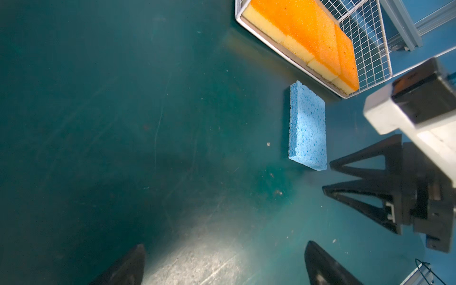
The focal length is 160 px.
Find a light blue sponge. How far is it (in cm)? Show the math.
Position in the image: (307, 122)
Edges: (307, 87), (307, 166)
Size in the image = 166 - 87 = 79 px
Actual size: about 11.6 cm
Distance from the camera = focal length * actual size / size in the image = 160 * 11.6 / 79 = 23.5 cm
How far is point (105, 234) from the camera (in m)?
0.110
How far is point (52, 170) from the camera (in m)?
0.101
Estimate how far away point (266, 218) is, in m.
0.186
